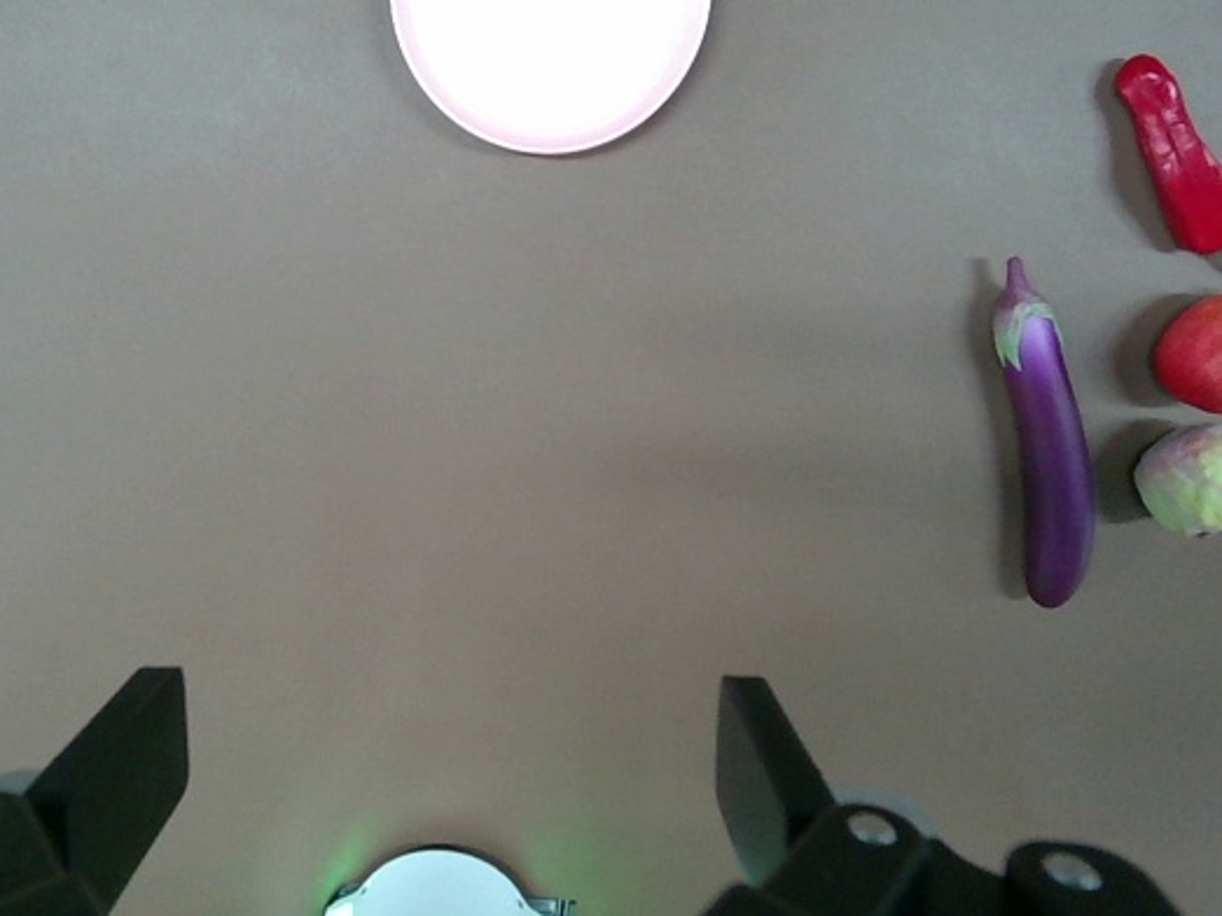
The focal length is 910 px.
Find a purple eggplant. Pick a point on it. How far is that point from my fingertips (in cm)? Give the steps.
Where the fingertips would meet: pixel (452, 728), depth ≈ 16.4 cm
Purple eggplant: pixel (1050, 428), depth ≈ 59.1 cm
Forward = object depth − fingertip depth = 59.1 − 16.4 = 42.7 cm
Right of the fingertips ≈ 36.6 cm
Down from the fingertips ≈ -3.4 cm
Total distance = √(forward² + right² + down²) = √(42.7² + 36.6² + (-3.4)²) = 56.3 cm
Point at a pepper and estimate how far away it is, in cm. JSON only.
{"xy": [1206, 211], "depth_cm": 56.4}
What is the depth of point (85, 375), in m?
0.640
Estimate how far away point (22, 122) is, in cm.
60.3
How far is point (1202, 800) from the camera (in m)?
0.681
